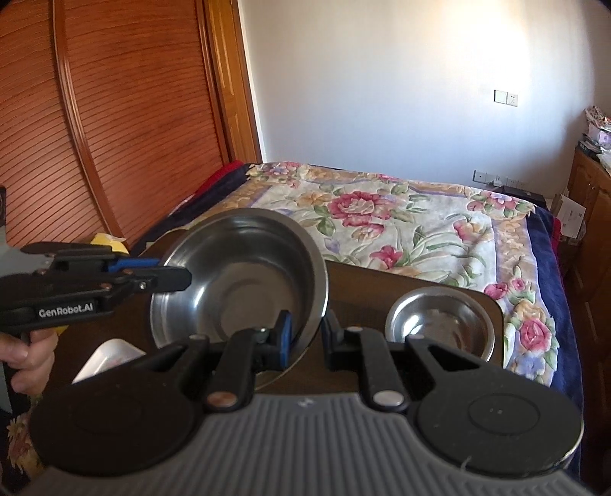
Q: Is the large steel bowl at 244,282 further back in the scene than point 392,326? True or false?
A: false
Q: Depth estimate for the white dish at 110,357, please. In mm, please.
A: 322 mm
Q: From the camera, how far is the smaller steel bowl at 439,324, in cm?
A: 31.8 cm
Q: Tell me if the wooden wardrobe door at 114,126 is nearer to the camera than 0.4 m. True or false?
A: false
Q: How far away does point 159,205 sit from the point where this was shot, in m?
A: 1.078 m
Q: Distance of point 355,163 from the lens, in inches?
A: 83.5 in
